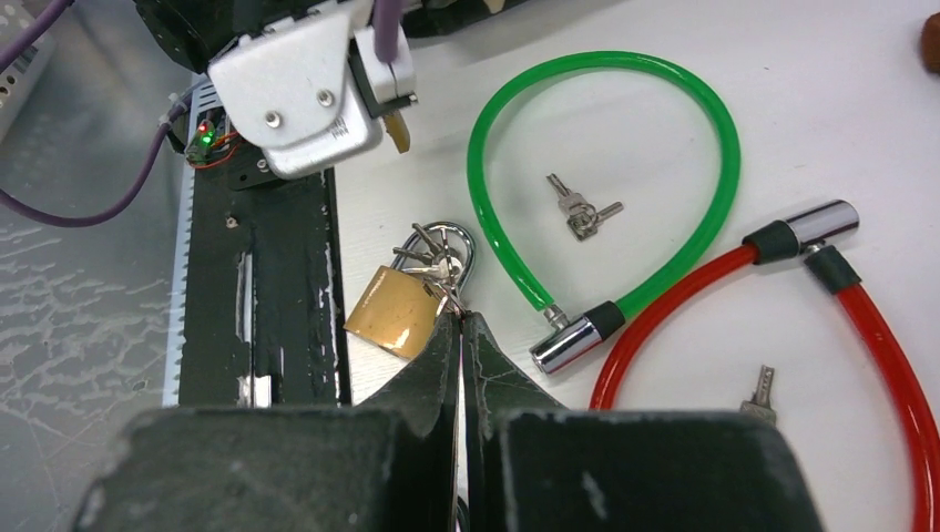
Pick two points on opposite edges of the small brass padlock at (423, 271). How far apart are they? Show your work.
Actual size ≈ 10.0 cm
Opposite edges: (377, 345), (454, 224)
Size in pixels = √((454 − 377)² + (345 − 224)²) = 143 px
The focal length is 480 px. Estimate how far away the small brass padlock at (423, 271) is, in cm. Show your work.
Depth = focal length × actual size ÷ size in pixels = 480 × 10.0 ÷ 143 = 33.6 cm
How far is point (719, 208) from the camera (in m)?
0.30
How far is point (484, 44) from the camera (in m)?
0.42
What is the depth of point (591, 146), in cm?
35.6
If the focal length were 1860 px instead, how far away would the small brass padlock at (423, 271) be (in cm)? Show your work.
Depth = focal length × actual size ÷ size in pixels = 1860 × 10.0 ÷ 143 = 130.1 cm
